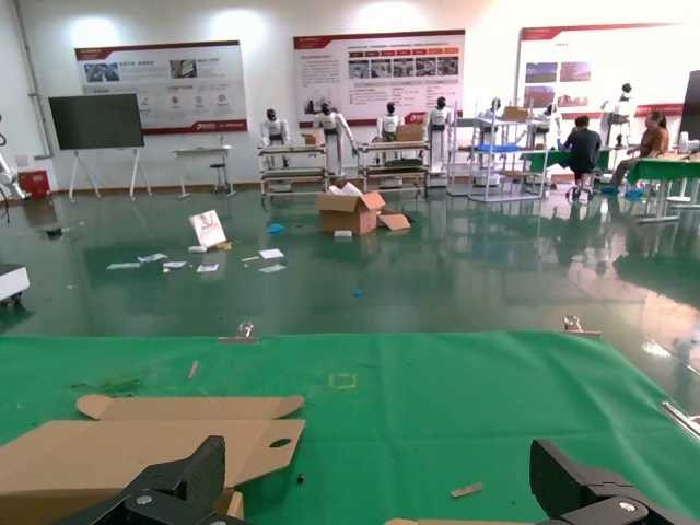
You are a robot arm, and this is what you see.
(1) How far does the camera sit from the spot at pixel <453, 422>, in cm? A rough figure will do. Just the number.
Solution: 53
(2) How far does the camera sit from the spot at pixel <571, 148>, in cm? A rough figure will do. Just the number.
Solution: 595
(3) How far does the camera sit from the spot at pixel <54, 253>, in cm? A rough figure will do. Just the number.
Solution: 424
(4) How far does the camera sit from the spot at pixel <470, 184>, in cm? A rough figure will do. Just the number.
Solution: 690
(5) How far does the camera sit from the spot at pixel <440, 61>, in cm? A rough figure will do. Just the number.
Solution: 701
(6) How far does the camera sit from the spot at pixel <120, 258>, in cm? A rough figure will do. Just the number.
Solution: 405
